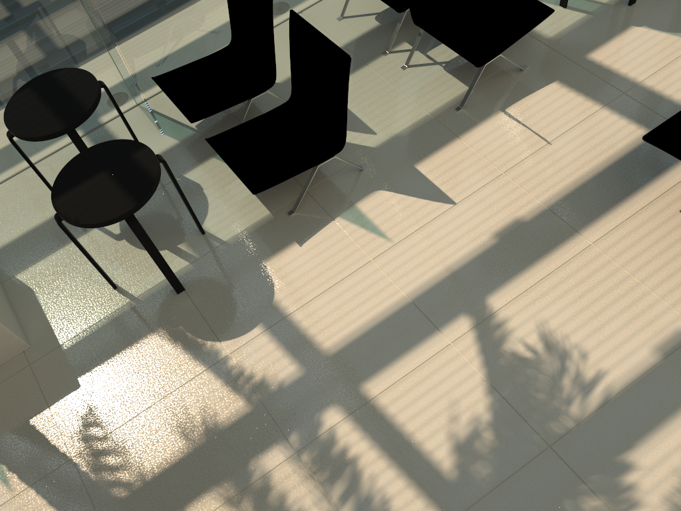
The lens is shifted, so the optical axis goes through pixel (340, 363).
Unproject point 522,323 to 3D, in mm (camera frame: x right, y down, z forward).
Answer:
(1094, -239, 3489)

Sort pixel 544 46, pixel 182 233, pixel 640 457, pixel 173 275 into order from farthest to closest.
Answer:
pixel 544 46 → pixel 182 233 → pixel 173 275 → pixel 640 457

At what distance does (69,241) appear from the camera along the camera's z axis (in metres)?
4.38

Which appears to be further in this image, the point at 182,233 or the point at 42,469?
the point at 182,233

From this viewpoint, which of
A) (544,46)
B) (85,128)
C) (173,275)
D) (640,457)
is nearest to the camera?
(640,457)

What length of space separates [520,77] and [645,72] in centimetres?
89

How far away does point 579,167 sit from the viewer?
3.96 meters

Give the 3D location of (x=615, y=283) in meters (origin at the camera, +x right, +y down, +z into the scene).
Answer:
(1.67, -0.48, 3.51)

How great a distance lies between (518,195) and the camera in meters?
3.93

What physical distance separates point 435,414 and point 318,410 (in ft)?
2.24

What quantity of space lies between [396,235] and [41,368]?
8.36 ft

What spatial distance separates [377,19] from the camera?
5.04 m

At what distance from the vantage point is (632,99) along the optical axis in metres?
4.17

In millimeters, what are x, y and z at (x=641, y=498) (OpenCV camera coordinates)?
(1525, 685, 2939)

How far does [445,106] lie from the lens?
4.42m

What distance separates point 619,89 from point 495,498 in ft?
10.5

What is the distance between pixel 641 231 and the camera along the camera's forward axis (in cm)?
366

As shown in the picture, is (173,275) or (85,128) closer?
(173,275)

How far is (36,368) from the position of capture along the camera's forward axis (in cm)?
389

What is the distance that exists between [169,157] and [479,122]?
7.94 ft

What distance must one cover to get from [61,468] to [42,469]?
0.13 metres

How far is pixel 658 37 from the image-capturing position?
4413mm

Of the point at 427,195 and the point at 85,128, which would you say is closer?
the point at 427,195
